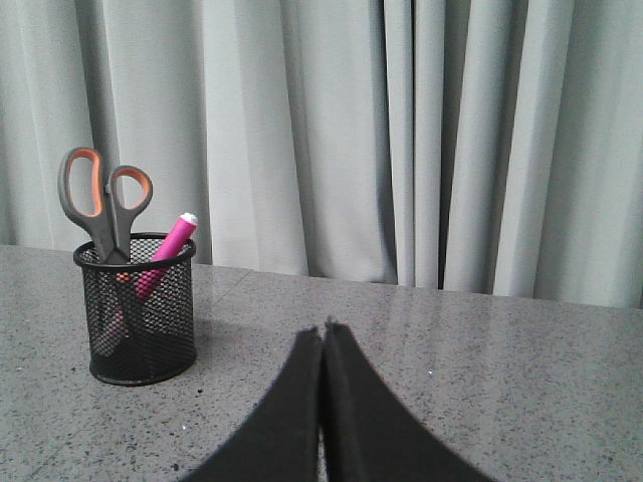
[INFO] depth to the pen at (170, 247): 40 centimetres.
[INFO] depth to the point at (352, 303): 54 centimetres.
[INFO] depth to the bin at (139, 311): 37 centimetres.
[INFO] depth to the scissors at (104, 200): 41 centimetres.
[INFO] depth to the point at (464, 194): 59 centimetres.
[INFO] depth to the point at (29, 317): 48 centimetres.
[INFO] depth reading for the point at (171, 302): 38 centimetres.
[INFO] the point at (520, 167) vs the point at (344, 400) depth delta: 48 centimetres.
